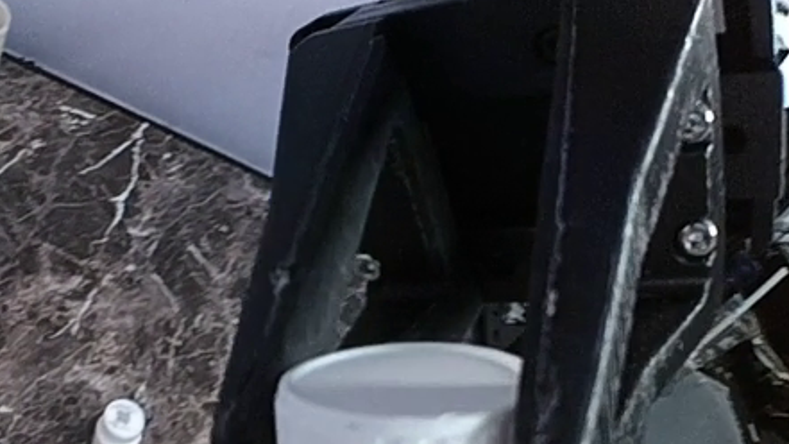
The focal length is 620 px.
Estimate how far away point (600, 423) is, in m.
0.060
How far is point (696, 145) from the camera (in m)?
0.091
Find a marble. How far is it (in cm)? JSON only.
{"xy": [56, 281], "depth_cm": 42.8}
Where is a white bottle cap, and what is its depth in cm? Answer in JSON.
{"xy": [118, 430], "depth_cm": 33.5}
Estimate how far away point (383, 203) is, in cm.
11.8
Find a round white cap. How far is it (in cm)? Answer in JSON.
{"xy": [394, 434], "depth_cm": 5.9}
